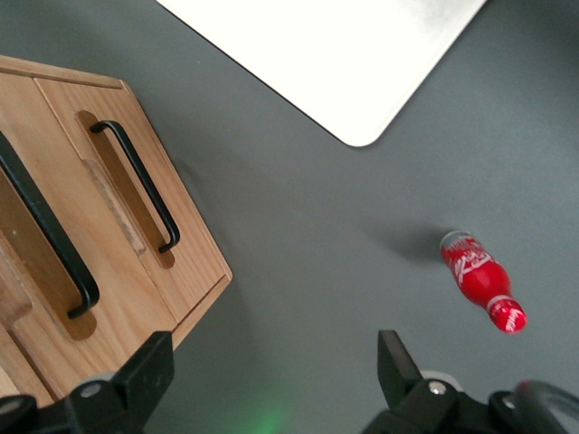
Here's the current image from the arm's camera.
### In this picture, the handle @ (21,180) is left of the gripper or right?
left

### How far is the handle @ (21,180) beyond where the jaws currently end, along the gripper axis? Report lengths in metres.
0.116

